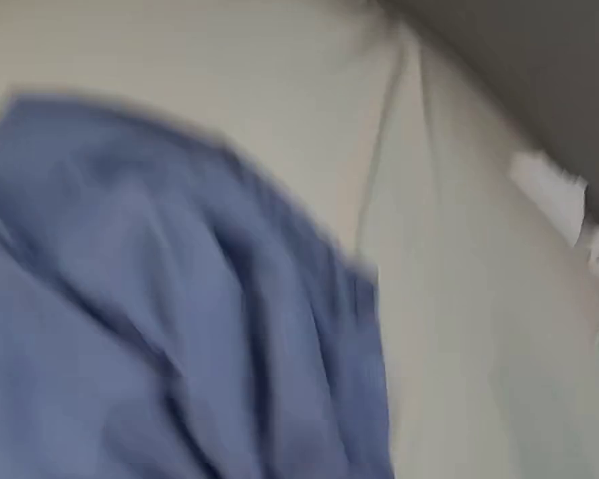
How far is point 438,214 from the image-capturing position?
0.392 meters

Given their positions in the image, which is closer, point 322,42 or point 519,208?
point 519,208

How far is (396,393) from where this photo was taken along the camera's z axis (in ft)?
0.782

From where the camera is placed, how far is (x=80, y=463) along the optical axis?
14.8cm

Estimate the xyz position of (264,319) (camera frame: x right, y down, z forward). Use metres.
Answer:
(-0.021, 0.047, 0.227)

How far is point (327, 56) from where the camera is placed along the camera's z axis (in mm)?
560

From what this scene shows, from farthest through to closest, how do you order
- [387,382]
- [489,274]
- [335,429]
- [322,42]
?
1. [322,42]
2. [489,274]
3. [387,382]
4. [335,429]

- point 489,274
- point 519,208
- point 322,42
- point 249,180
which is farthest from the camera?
point 322,42

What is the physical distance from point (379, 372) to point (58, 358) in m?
0.199

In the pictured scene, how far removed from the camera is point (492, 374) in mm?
279

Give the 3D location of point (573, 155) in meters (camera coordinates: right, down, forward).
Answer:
(0.497, -0.191, 0.595)

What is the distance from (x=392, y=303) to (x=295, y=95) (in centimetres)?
28.2

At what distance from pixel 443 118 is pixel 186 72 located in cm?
38.9

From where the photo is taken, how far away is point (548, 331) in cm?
34.4

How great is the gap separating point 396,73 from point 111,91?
45.7cm

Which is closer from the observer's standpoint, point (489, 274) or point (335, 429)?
point (335, 429)

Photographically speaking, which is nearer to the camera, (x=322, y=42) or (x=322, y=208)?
(x=322, y=208)

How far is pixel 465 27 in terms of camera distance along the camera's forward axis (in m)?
0.810

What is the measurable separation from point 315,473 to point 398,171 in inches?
12.82

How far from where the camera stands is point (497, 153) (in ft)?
1.926

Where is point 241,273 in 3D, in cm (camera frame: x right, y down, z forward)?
(-3.8, 2.1, 24.9)

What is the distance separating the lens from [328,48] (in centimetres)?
58.7

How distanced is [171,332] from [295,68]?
0.407 meters
